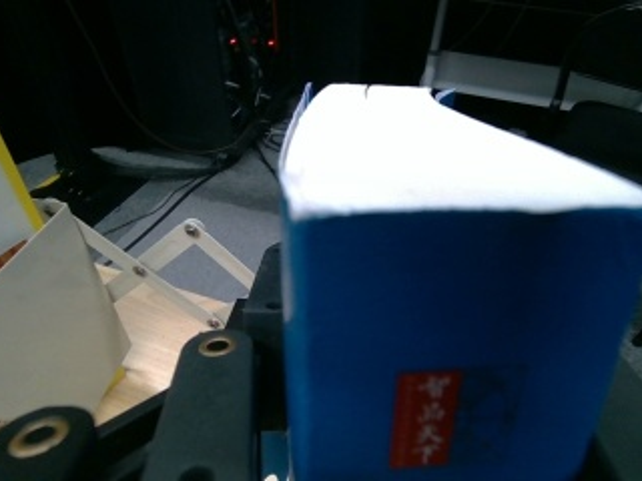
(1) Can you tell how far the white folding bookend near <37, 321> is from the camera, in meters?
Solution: Approximately 0.244 meters
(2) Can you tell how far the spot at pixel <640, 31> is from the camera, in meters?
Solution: Approximately 0.795 meters
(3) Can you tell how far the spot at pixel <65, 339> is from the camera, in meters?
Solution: Approximately 0.266 meters
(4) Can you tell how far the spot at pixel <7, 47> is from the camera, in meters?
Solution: Approximately 1.203 meters
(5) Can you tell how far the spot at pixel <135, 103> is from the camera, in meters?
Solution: Approximately 1.540 meters
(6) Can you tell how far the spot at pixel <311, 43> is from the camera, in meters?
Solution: Approximately 1.677 meters
